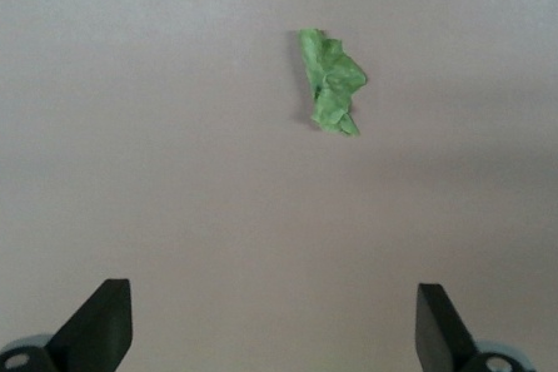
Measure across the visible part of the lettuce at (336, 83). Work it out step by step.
Real size ≈ 12.8 cm
Edge pixels: (327, 34), (346, 135)
Size in the image = √((346 - 327)² + (135 - 34)²) = 103 px
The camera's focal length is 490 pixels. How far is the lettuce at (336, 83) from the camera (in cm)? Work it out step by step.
Depth = focal length · real size / size in the image = 490 · 12.8 / 103 = 60.9 cm
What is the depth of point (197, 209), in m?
0.652
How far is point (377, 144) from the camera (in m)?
0.630
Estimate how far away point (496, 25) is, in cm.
59.8
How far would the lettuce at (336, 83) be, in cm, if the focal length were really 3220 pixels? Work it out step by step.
Depth = focal length · real size / size in the image = 3220 · 12.8 / 103 = 400.2 cm
